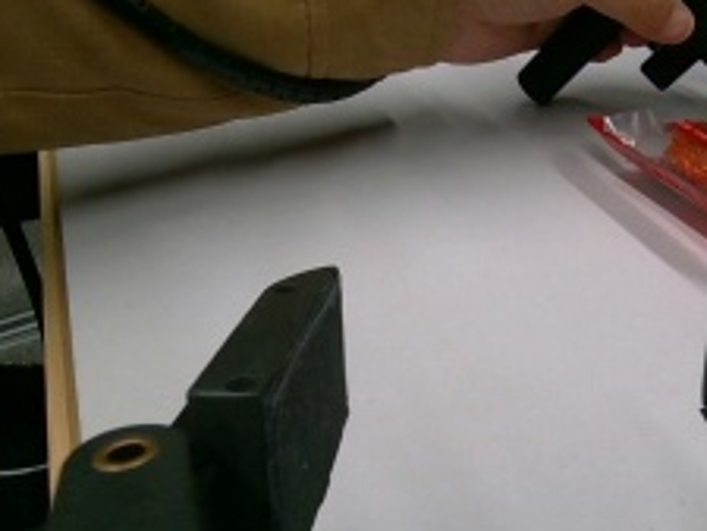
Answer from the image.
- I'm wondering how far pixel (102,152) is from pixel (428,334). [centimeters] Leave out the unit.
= 24.5
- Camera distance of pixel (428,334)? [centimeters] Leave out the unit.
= 25.0
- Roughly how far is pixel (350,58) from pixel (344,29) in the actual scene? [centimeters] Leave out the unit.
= 1.3
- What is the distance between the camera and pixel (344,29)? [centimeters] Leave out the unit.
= 29.9
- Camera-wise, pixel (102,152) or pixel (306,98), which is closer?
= pixel (306,98)
